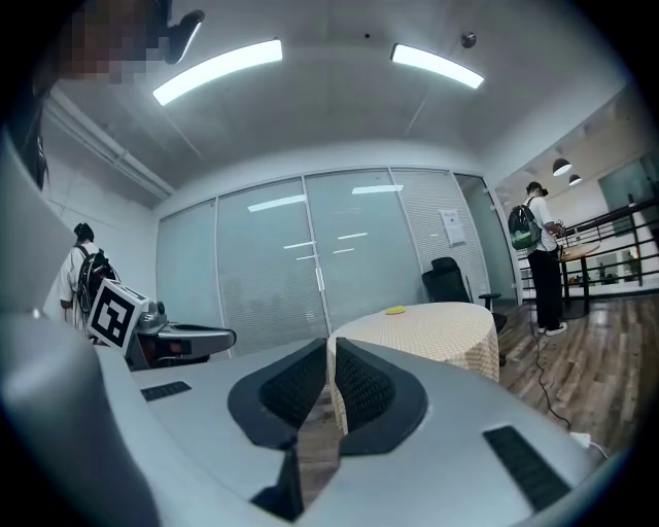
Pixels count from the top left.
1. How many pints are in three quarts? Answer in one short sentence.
There are six pints in three quarts.
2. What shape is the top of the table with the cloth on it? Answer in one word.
Round
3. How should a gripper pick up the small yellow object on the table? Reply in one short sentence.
Close the jaws gently around its sides and lift it straight up, without catching the tablecloth.
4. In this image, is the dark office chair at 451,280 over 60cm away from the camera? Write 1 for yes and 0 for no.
1
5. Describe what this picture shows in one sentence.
A wide-angle view from a gripper shows a room with frosted glass panels, a cloth-covered table, a dark office chair and people wearing backpacks.
